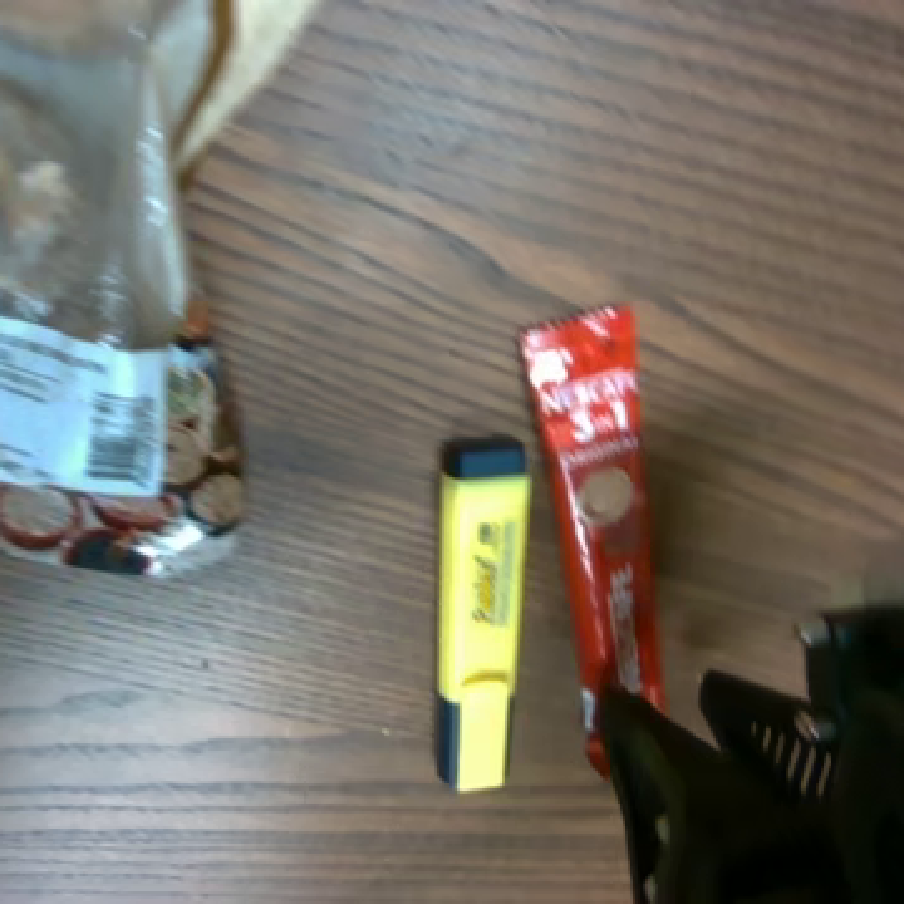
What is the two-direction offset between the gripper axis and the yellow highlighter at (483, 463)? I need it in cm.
Shift 3.2 centimeters right and 3.2 centimeters down.
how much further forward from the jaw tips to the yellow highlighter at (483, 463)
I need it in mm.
That'd be 136 millimeters.
